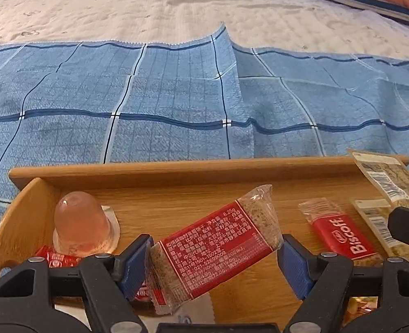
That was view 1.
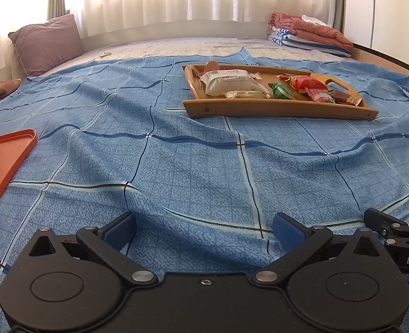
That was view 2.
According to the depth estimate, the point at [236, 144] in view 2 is 0.225 m from the camera.
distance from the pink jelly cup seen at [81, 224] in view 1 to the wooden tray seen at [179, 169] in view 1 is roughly 0.084 m
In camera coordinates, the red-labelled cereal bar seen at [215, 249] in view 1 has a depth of 0.142 m.
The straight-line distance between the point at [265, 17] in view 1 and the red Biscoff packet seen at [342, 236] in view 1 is 0.576 m.
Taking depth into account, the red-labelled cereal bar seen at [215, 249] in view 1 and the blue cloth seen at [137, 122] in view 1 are 0.172 m apart.
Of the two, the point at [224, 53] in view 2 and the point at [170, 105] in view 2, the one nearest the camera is the point at [170, 105] in view 2.
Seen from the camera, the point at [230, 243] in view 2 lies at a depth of 0.129 m.
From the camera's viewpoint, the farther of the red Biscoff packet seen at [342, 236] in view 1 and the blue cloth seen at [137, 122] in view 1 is the blue cloth.
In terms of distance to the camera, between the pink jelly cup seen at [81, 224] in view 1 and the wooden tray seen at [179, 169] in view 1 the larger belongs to the wooden tray.
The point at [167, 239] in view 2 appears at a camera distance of 0.133 m.
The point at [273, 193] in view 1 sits 0.237 m from the camera.
